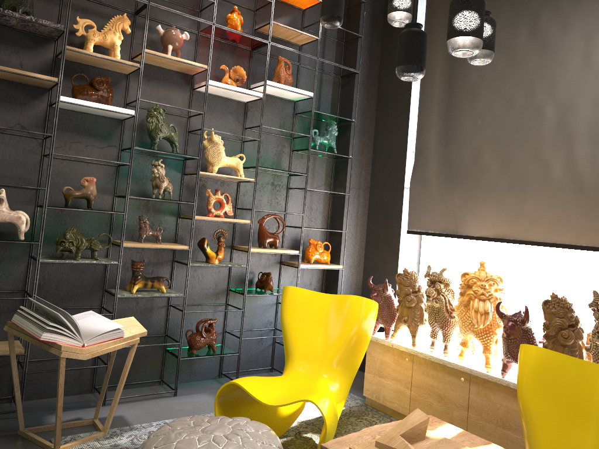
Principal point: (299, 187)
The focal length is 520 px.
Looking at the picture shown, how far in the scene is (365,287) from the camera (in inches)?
190

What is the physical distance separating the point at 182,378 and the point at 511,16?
3742mm

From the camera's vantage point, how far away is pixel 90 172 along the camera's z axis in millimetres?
3615

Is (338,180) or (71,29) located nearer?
(71,29)

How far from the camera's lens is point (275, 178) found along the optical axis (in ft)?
14.9

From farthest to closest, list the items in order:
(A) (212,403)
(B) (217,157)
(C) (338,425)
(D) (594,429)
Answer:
(B) (217,157), (A) (212,403), (C) (338,425), (D) (594,429)

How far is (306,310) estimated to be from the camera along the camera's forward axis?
11.0 feet

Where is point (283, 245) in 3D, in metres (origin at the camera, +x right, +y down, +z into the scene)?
(-0.14, 0.52, 4.57)

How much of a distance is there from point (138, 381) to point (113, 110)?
6.50 feet

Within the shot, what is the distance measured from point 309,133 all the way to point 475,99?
1.47 m

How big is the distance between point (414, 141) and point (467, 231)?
1029 millimetres

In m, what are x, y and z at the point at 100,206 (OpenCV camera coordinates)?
(-1.41, 0.14, 3.65)

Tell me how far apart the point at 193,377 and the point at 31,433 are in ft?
4.53

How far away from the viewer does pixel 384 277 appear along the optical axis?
4.66 m

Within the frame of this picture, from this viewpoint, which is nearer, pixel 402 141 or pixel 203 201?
pixel 203 201

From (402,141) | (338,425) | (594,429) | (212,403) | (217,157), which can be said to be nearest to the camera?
(594,429)

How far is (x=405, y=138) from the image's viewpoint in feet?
15.2

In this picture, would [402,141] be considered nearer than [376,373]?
No

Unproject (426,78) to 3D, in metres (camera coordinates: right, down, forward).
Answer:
(1.11, -0.95, 4.53)

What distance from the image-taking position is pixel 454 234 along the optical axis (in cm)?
412

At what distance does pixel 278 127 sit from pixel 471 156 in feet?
5.38

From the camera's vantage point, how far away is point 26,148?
3.38m

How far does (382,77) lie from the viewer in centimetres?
497
